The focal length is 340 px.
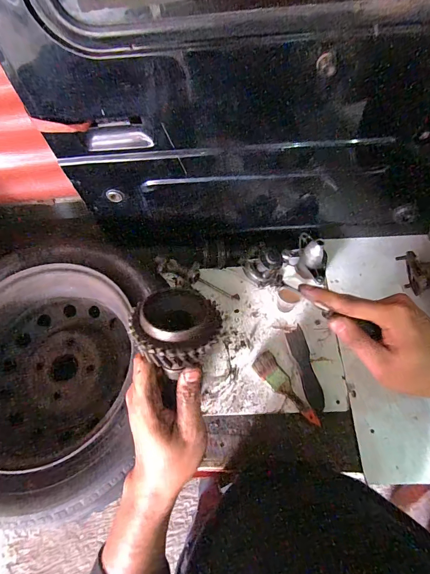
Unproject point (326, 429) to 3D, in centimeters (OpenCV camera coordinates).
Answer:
(23.2, 29.5, 70.9)

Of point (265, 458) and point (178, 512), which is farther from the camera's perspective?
point (178, 512)

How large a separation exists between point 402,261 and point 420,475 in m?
0.457

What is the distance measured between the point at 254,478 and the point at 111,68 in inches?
30.46

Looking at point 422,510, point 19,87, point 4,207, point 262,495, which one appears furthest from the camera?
point 422,510

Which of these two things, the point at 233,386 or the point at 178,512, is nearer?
the point at 233,386

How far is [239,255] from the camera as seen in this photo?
84.0cm

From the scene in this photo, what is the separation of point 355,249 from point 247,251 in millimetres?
270

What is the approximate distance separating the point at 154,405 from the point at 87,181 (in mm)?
554

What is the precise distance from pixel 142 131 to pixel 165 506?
552 mm

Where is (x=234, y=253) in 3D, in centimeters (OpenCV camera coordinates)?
(4.9, -8.3, 84.1)

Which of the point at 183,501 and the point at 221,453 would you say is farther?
the point at 183,501

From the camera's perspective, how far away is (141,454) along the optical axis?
0.976 ft

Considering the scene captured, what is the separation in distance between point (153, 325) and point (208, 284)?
61.2 centimetres

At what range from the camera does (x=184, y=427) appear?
28.4cm

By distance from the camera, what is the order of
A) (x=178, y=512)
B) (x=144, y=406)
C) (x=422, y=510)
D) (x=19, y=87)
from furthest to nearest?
(x=178, y=512)
(x=422, y=510)
(x=19, y=87)
(x=144, y=406)

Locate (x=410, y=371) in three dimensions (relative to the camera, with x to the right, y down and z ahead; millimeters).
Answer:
(171, 74, 300)

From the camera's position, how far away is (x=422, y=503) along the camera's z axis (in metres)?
1.009

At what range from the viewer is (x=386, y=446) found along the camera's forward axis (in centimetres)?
68.0

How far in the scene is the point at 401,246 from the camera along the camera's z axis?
0.813m

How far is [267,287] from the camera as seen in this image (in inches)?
32.43

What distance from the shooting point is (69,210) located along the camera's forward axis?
0.903 meters

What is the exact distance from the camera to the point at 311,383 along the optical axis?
74.2 cm
